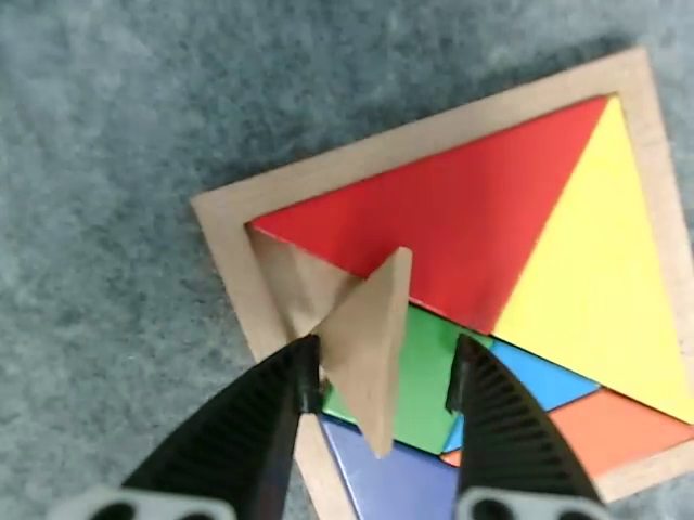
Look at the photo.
At what distance from the camera does point (x=602, y=56) appear (centimeters)? Number only. -> 13
Tell me the distance from the camera to point (x=313, y=311). In centimeters, please. Number only. -> 13
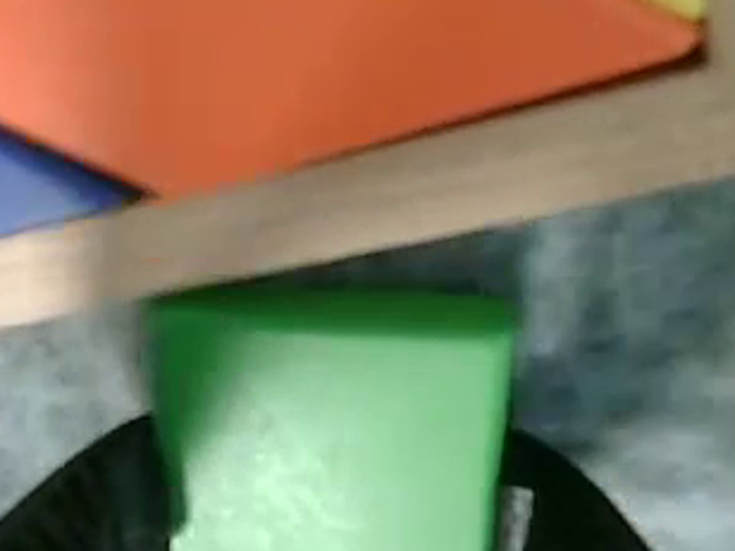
At what distance from the camera does point (x=724, y=10) appear (centimeters)? Number only. -> 9
Tell me the distance from the camera to point (x=619, y=60). In centimeters, please. Number only. -> 9
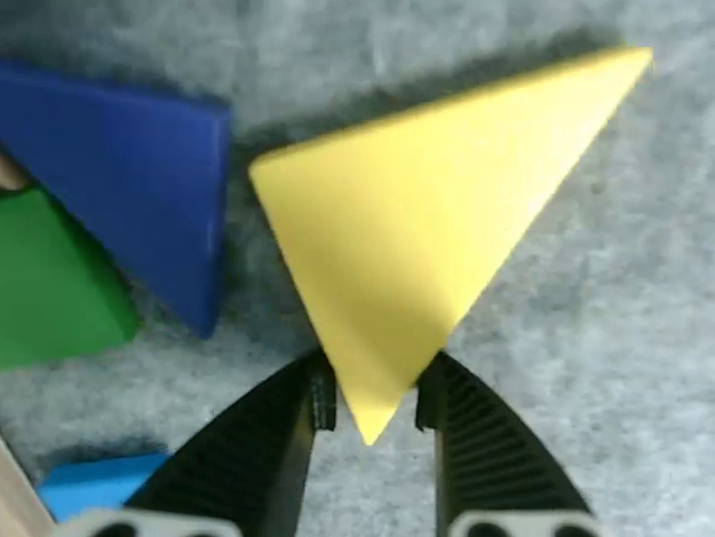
At what distance from the camera does the yellow triangle seen at (x=430, y=243) appear (centimeters)? Number only. -> 10
Tell me the distance from the camera to point (x=542, y=87). In centimeters, please. Number only. -> 8
